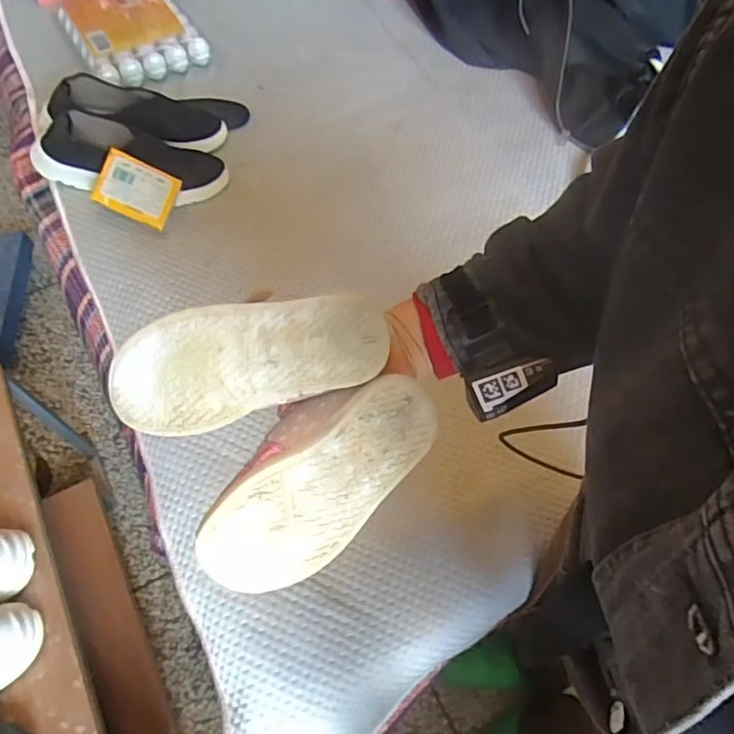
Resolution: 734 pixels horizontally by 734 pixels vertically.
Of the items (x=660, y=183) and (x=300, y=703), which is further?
(x=300, y=703)

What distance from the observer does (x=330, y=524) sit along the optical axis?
347 millimetres

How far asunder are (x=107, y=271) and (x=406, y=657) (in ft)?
2.312

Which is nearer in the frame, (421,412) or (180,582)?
(421,412)

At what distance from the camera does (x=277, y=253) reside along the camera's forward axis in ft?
3.056

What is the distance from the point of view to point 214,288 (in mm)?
894

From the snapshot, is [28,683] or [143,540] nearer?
[28,683]

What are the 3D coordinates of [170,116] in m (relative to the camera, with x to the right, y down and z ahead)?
(-0.349, -0.445, 1.008)

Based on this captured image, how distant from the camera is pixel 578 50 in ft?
3.670

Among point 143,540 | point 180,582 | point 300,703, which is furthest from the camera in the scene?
point 143,540

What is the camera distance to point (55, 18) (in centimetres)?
126.3

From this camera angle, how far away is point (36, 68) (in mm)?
1182

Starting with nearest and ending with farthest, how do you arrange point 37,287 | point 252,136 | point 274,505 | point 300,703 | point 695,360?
1. point 695,360
2. point 274,505
3. point 300,703
4. point 252,136
5. point 37,287

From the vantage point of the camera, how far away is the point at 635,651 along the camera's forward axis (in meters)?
0.201

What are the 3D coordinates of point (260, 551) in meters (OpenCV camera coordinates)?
(-0.063, 0.110, 0.339)

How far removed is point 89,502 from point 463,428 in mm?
864

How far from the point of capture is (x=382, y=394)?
1.153ft

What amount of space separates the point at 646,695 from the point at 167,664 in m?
1.193

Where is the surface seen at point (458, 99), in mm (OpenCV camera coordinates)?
(184, -537, 1141)

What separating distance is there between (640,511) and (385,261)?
2.570ft

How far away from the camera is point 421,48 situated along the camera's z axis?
123.1cm

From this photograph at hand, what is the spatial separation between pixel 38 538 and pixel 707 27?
0.938 m

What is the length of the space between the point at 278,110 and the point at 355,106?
0.501 feet
